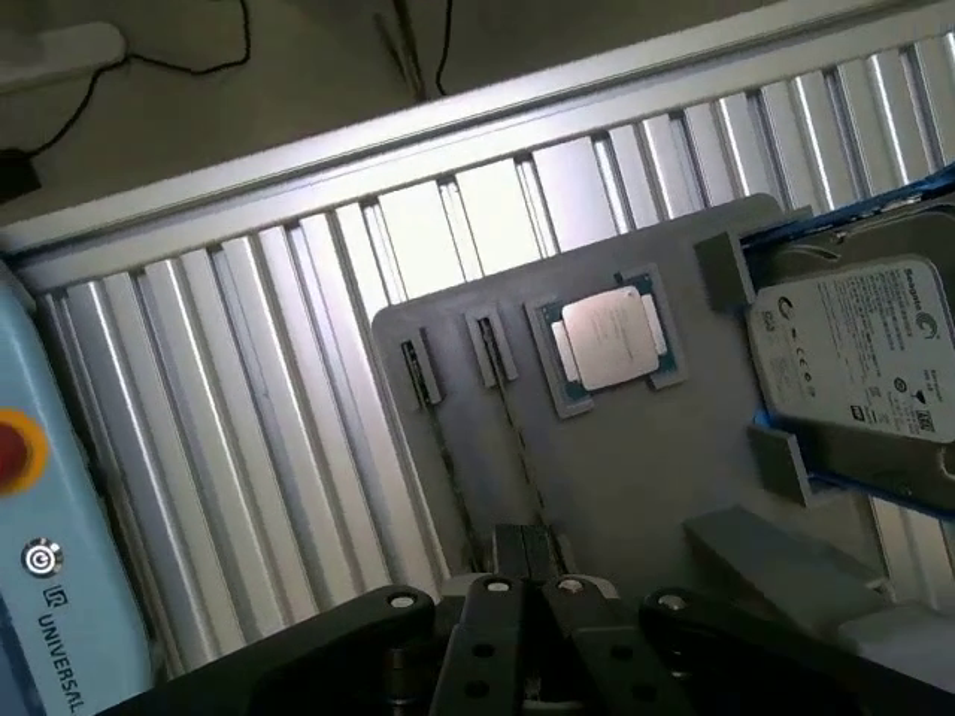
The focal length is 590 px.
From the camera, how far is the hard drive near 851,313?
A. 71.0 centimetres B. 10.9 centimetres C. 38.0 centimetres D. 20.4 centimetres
D
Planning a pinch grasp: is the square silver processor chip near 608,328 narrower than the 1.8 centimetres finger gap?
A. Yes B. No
B
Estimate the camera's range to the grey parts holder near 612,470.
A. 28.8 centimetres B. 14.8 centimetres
A
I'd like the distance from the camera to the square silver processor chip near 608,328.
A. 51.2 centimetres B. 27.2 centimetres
B
